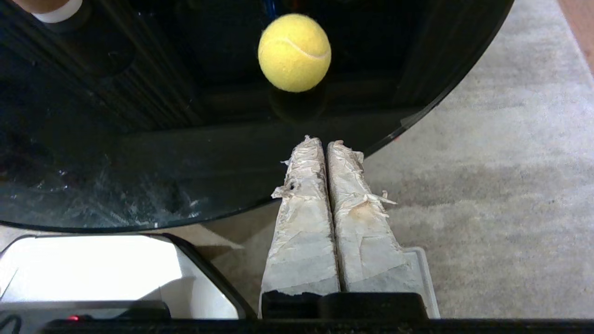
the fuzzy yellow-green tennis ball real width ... 6.4 cm
